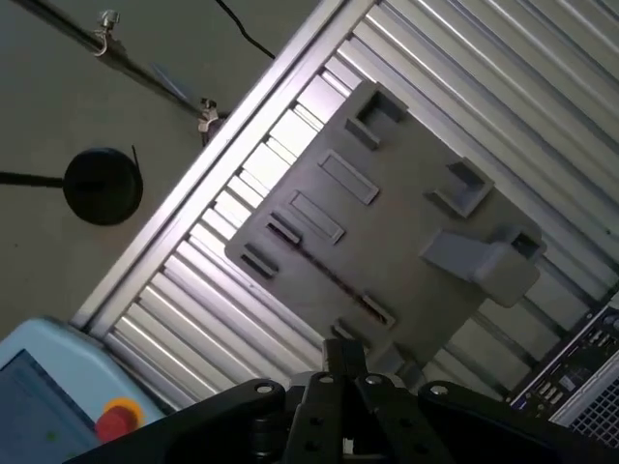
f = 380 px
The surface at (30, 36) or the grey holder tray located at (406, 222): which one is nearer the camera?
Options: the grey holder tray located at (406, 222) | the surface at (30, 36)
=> the grey holder tray located at (406, 222)
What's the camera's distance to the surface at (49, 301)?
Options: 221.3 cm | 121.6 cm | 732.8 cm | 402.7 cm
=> 121.6 cm
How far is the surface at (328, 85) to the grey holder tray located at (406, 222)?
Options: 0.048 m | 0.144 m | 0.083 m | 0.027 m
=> 0.144 m
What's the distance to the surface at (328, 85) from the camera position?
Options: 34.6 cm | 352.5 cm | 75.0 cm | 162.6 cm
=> 34.6 cm
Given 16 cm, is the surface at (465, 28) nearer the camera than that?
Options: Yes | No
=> No
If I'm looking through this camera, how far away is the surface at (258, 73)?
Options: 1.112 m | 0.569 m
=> 1.112 m
